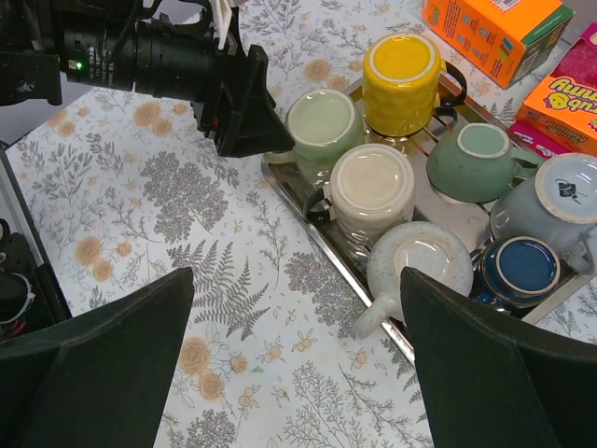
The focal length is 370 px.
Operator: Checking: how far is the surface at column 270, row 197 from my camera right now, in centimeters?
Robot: ~46.8 centimeters
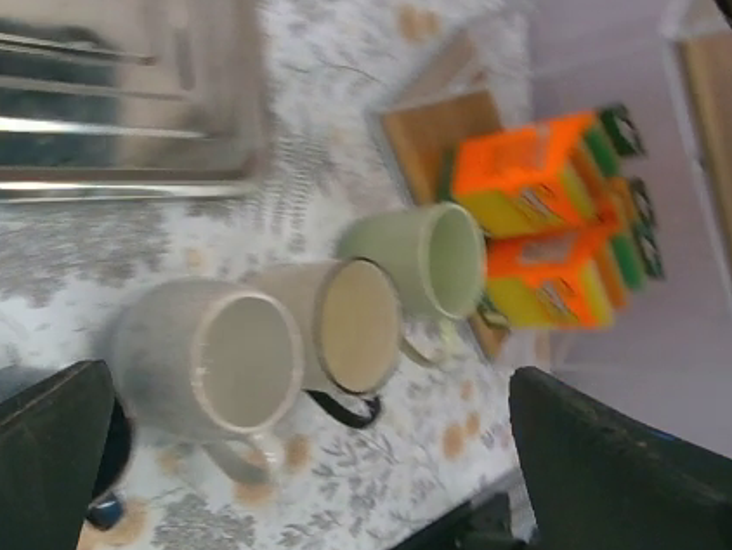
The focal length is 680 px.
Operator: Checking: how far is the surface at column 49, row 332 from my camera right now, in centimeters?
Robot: ~36.4 centimeters
